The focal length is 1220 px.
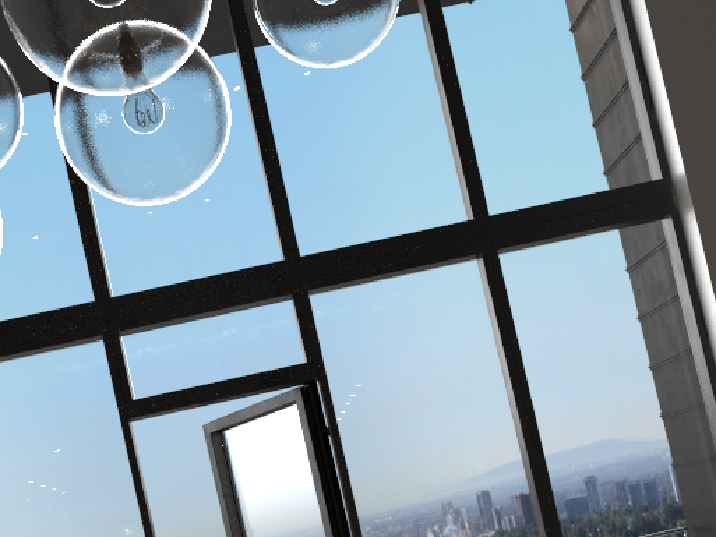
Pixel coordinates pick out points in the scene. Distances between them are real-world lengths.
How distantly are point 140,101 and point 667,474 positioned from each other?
439 centimetres

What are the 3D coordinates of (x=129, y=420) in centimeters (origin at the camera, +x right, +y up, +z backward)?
(-100, -66, -529)

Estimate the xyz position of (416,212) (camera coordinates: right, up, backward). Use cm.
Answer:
(26, 24, -568)

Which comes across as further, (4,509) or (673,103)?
(673,103)

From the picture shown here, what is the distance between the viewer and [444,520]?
538 cm

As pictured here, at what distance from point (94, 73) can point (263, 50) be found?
4.48m

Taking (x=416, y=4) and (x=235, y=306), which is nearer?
(x=235, y=306)

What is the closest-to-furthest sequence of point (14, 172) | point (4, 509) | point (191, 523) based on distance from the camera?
1. point (4, 509)
2. point (14, 172)
3. point (191, 523)

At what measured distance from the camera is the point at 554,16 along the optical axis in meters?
5.94

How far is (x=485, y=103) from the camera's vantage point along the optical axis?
5823mm

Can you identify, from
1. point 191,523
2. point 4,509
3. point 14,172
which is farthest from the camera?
point 191,523

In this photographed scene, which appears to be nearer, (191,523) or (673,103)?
(673,103)

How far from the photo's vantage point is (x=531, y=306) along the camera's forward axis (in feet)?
18.5

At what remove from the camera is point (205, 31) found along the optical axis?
580cm

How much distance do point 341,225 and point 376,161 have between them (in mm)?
333

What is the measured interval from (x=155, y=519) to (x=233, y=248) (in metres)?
17.6

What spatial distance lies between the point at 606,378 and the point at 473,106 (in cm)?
137

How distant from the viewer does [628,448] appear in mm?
5515

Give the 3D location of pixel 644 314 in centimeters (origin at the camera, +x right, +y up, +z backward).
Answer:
(128, -22, -566)

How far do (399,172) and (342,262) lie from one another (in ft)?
1.72

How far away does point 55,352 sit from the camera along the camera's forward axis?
213 inches

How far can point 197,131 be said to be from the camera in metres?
1.64

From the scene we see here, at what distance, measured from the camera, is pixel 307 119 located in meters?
5.74
